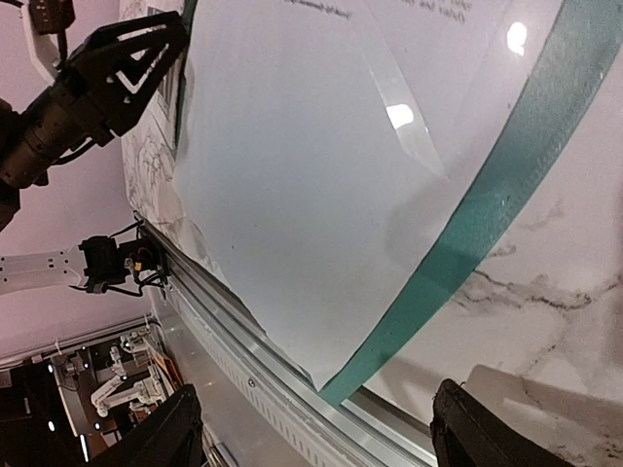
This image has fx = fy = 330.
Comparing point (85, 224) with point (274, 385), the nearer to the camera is point (274, 385).
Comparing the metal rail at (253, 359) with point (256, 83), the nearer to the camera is point (256, 83).
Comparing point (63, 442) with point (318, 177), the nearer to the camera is point (318, 177).
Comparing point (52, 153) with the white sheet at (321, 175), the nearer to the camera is the white sheet at (321, 175).
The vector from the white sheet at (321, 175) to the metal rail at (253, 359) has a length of eight inches.
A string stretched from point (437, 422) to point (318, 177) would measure four inches.
